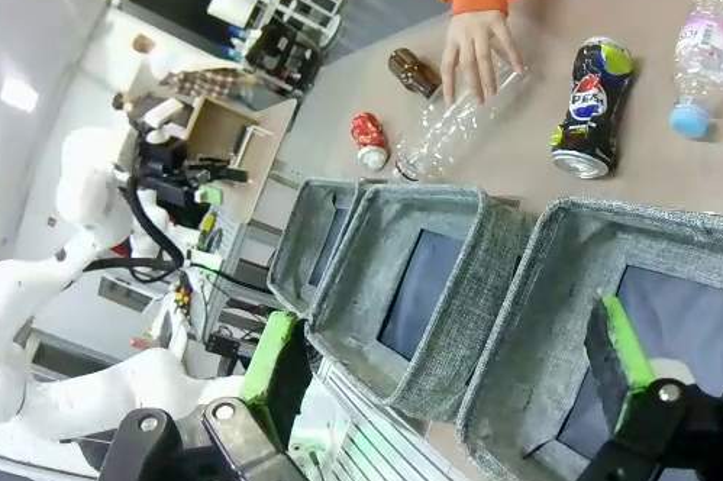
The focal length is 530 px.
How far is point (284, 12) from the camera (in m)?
5.181
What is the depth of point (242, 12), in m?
5.011
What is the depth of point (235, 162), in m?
2.450
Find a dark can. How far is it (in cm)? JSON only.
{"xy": [593, 107], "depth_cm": 46.6}
